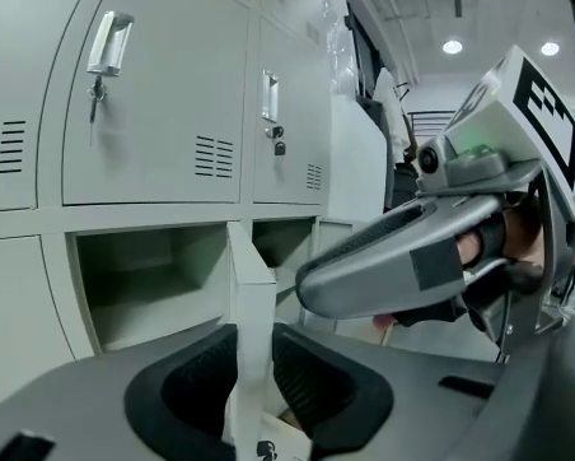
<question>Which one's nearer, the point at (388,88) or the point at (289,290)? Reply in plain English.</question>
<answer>Going with the point at (289,290).</answer>
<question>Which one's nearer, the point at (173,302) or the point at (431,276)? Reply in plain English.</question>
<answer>Going with the point at (431,276).</answer>
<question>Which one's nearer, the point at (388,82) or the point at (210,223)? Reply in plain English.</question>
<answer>Going with the point at (210,223).</answer>
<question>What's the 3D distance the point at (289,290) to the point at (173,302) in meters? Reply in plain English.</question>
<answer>About 0.401 metres apart.</answer>
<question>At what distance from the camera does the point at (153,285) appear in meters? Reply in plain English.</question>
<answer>The point at (153,285) sits about 0.472 metres away.</answer>
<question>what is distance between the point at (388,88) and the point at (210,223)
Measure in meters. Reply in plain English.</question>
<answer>~1.636 metres</answer>
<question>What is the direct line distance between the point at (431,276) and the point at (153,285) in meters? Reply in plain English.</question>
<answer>0.621 metres</answer>
